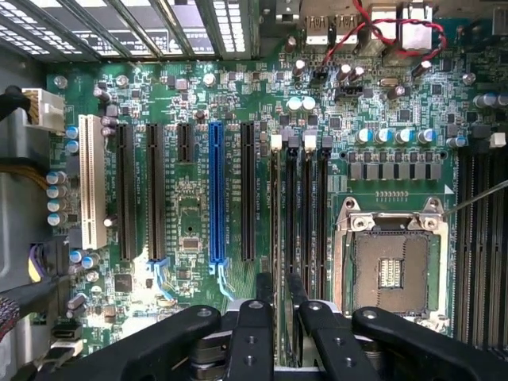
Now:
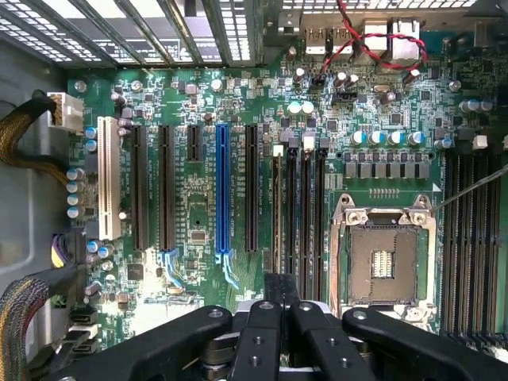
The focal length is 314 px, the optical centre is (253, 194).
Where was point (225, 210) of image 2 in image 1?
[219, 216]
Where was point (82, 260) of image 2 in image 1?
[64, 271]
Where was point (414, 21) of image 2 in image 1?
[426, 7]
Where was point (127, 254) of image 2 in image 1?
[114, 264]
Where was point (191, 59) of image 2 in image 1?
[181, 52]
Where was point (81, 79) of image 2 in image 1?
[61, 74]
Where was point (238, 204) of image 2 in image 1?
[233, 209]
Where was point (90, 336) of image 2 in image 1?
[74, 354]
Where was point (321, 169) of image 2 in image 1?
[324, 170]
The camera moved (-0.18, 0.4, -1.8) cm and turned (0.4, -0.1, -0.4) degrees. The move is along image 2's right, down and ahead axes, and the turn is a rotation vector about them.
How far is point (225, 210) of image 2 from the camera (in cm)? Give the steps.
Match in image 1: (219, 216)
Lens distortion: small
With the camera's turn undone = (219, 216) rotated by (-0.4, 0.1, 0.4) degrees = (219, 218)
Shift in y = 218 − 210 = 8 px, too small to triangulate
Estimated depth ≈ 22.2 cm
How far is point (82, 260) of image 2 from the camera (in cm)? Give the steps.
Match in image 1: (64, 271)
Lens distortion: small
With the camera's turn undone = (64, 271) rotated by (-0.4, 0.1, 0.4) degrees = (64, 272)
Shift in x = 64 − 82 = -18 px
Pixels from centre = 64 − 253 = -189 px
Depth = (focal length × move right − pixels from centre × move ahead) ÷ shift = (314 × (-0.18) − (-189) × (-1.8)) ÷ (-18) = (-56.52 − 340.2) ÷ (-18) = -396.72 ÷ (-18) = 22.0 cm
